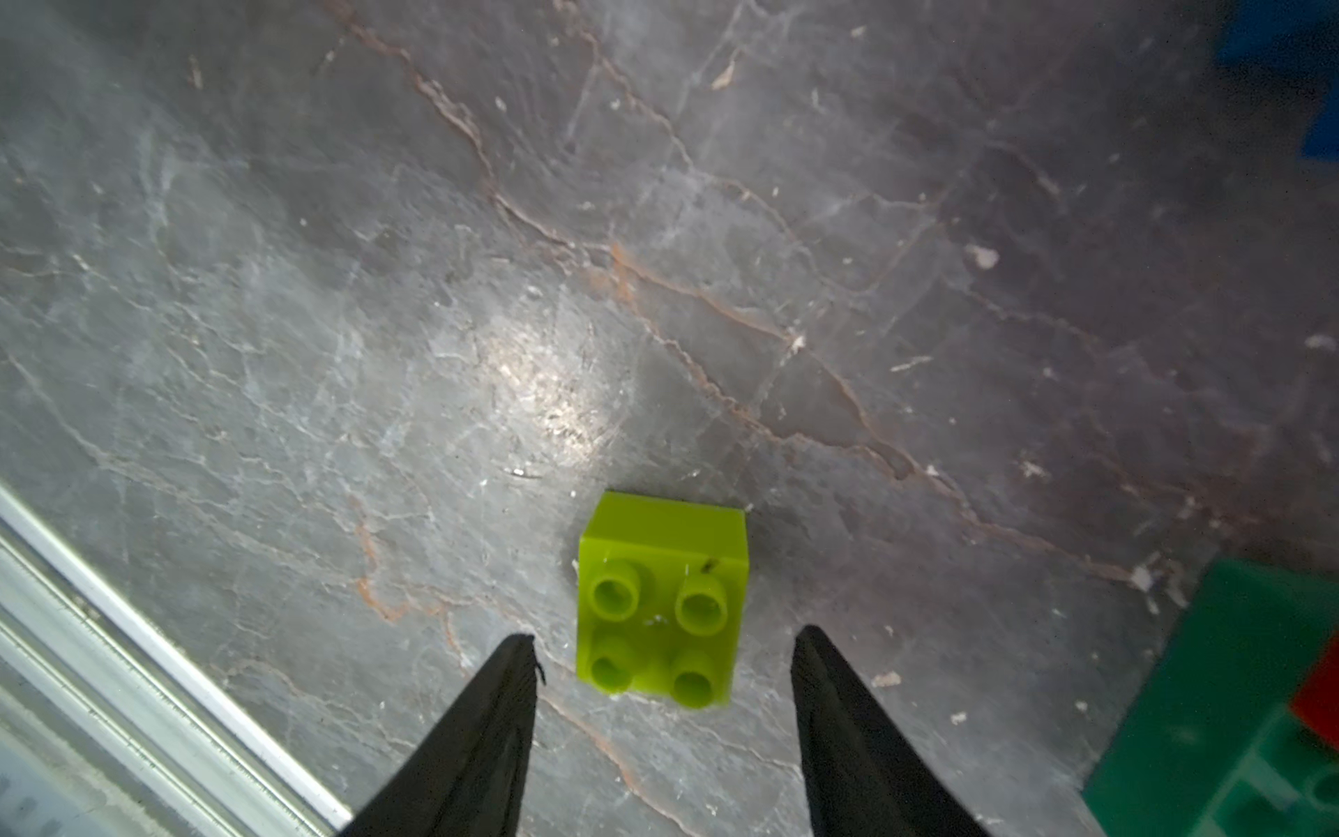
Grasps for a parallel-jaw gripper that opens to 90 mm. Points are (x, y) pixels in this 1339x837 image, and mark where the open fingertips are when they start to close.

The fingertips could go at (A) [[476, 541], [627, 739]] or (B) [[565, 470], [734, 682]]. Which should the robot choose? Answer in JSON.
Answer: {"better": "B", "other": "misses"}

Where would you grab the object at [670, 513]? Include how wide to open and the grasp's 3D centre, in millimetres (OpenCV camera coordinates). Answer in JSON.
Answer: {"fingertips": [[546, 559], [793, 589]], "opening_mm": 54, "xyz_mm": [2, 34, 102]}

